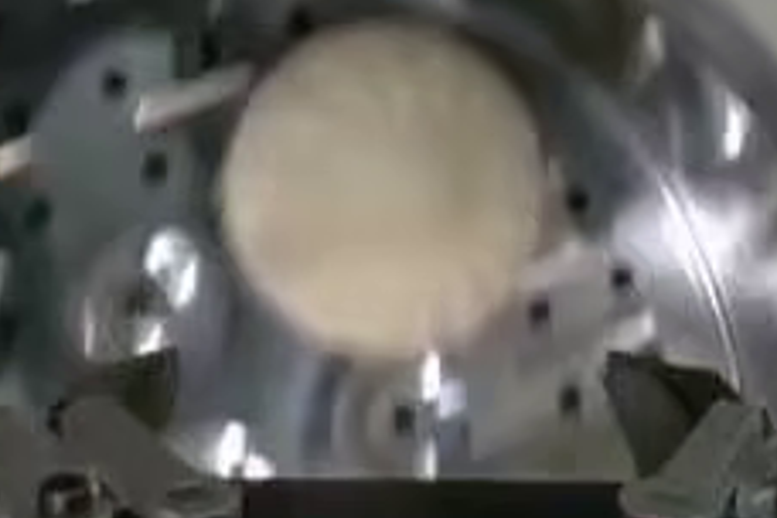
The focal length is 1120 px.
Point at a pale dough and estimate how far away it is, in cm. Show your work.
Location: (379, 185)
Endpoints: (270, 73), (502, 304)
Size in pixels = √((502 − 270)² + (304 − 73)²) = 327 px
Actual size ≈ 7.4 cm
Distance = focal length × actual size ÷ size in pixels = 1120 × 7.4 ÷ 327 = 25.3 cm
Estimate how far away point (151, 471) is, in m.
0.154
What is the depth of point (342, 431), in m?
0.274
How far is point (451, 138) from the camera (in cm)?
24.1
